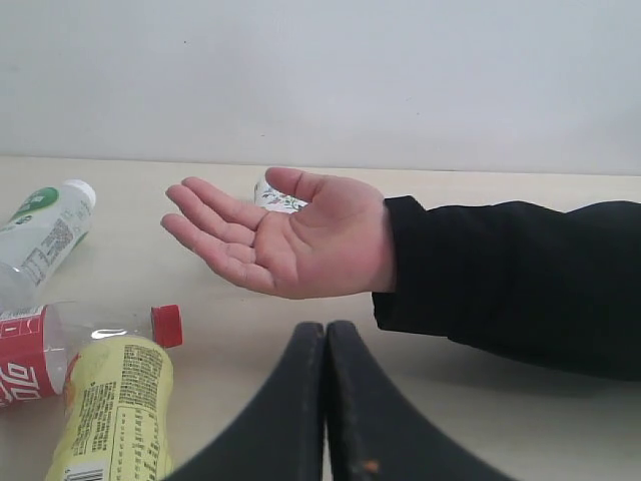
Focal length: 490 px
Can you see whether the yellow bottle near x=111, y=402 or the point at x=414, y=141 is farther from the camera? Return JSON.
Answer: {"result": "point at x=414, y=141"}
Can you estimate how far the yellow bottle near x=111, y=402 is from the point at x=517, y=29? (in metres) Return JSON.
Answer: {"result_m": 0.569}
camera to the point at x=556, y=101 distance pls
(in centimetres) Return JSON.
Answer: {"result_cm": 62.7}
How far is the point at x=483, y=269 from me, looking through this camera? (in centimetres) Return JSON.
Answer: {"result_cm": 28.5}
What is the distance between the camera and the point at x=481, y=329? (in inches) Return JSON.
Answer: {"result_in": 11.6}
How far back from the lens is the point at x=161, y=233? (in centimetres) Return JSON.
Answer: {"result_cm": 54.2}
